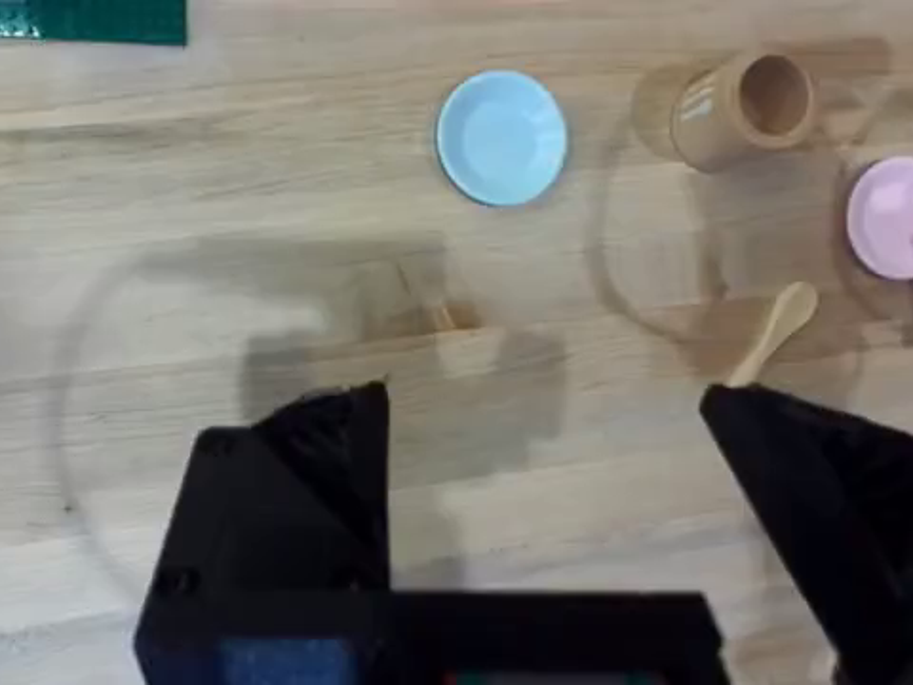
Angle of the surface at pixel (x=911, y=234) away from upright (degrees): 83
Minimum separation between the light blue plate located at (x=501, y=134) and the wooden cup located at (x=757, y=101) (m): 0.070
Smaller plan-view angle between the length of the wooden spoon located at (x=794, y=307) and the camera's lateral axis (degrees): 44
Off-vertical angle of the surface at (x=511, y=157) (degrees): 88
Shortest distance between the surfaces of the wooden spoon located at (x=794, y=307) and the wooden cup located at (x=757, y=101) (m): 0.089
